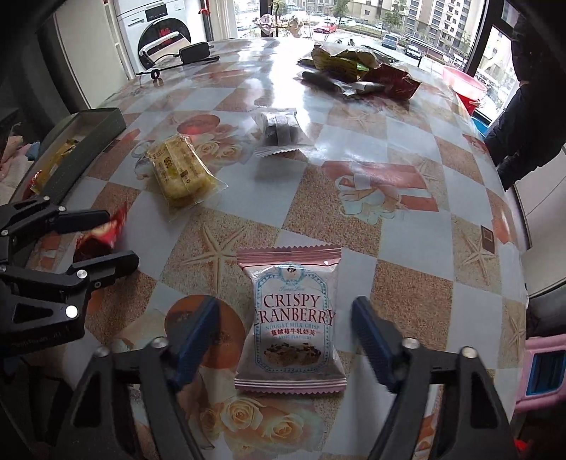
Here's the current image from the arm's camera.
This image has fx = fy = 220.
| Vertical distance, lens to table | 125 millimetres |
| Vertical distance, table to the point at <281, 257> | 17 millimetres |
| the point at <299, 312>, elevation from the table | 19 millimetres |
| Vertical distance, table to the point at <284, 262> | 18 millimetres |
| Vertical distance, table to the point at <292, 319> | 20 millimetres |
